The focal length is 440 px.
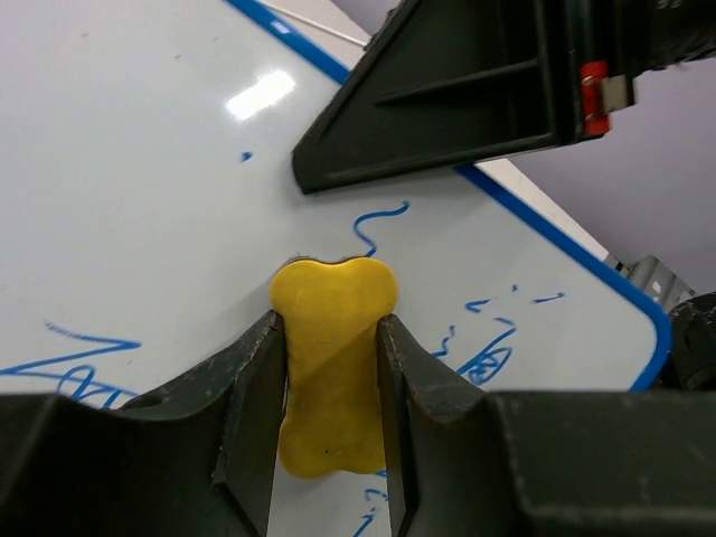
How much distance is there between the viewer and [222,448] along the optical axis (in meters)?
0.08

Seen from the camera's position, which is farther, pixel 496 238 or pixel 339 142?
pixel 496 238

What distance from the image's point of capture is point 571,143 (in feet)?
0.42

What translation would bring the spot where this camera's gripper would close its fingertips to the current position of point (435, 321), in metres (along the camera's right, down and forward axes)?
(0.036, 0.001, 0.008)

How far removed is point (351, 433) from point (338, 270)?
5.2 cm

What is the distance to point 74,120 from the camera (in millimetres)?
133

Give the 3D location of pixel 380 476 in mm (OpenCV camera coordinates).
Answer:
(12, 77, 166)

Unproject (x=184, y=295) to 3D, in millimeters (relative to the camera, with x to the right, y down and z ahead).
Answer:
(-57, 8, 152)

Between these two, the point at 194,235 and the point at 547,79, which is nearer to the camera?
the point at 547,79

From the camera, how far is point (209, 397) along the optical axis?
78 millimetres

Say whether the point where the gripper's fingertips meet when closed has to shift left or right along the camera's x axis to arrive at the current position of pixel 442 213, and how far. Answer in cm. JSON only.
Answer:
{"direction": "right", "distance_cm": 3.7}

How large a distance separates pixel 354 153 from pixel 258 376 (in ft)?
0.23

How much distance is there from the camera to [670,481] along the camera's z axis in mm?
30

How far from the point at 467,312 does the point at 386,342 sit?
0.177 ft

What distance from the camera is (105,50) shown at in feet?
0.42

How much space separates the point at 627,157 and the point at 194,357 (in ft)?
1.97

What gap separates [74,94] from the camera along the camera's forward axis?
132 millimetres

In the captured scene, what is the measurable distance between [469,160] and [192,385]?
10.1 centimetres

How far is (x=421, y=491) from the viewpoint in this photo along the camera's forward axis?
61 millimetres

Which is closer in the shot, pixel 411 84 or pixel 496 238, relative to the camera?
pixel 411 84

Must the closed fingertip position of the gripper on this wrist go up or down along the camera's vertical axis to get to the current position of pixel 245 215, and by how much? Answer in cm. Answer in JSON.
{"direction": "up", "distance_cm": 3.6}

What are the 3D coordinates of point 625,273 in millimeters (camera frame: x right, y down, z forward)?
(364, 1, 572)

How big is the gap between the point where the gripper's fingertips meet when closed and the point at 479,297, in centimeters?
5.3

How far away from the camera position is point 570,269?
15.9 centimetres
